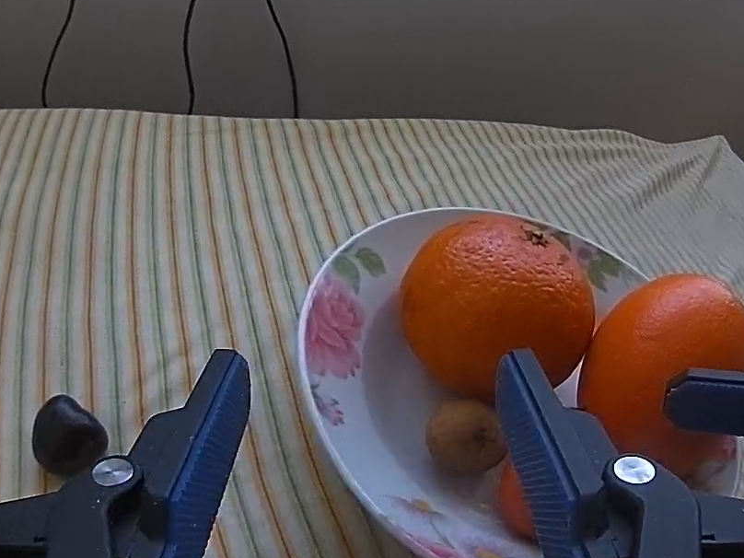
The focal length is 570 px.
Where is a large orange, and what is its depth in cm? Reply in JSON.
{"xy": [488, 286], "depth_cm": 18.0}
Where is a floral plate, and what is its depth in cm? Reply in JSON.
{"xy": [366, 382], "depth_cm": 18.8}
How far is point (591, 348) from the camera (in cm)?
18.4
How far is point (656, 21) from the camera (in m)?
0.571
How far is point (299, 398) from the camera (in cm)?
19.8
